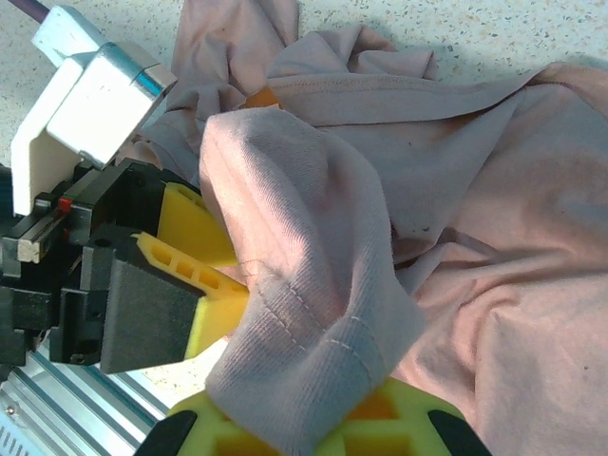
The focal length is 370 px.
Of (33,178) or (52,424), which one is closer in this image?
(33,178)

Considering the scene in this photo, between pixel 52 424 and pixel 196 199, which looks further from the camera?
pixel 52 424

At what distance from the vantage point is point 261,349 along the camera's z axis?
6.7 cm

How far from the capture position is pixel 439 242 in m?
0.243

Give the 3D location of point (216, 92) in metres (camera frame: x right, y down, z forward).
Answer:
(-0.069, -0.107, 0.285)

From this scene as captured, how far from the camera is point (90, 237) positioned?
0.142 metres

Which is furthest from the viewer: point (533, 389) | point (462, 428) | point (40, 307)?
point (533, 389)

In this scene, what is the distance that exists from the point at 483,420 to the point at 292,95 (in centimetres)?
22.7

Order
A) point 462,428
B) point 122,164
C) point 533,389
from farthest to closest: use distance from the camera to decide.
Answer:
point 533,389
point 122,164
point 462,428

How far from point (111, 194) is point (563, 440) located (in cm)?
28.5

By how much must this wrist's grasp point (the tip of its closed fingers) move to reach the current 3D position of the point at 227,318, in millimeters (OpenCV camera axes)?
(-36, 4, 71)

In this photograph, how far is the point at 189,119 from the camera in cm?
31.0

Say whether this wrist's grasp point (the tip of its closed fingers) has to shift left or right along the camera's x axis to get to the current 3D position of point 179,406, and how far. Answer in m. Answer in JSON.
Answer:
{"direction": "left", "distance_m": 0.024}

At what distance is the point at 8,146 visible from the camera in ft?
1.395

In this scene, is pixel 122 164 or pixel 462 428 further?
pixel 122 164

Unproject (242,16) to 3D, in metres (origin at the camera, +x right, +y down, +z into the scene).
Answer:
(-0.051, -0.176, 0.302)

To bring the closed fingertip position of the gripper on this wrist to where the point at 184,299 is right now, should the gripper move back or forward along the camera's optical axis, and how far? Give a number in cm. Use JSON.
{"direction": "forward", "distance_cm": 5.2}

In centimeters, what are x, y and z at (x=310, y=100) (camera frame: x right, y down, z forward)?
(0.3, -7.8, 22.1)

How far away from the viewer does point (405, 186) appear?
211 mm

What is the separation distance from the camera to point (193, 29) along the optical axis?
1.074ft

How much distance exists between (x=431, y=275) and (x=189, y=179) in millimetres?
188

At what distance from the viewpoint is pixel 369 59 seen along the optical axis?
0.773 feet

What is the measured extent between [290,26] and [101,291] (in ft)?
0.837

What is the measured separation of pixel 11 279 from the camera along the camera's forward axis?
0.441ft

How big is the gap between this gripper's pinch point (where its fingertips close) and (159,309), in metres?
0.079

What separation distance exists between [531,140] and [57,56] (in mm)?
233

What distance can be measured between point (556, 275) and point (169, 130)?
29.1cm
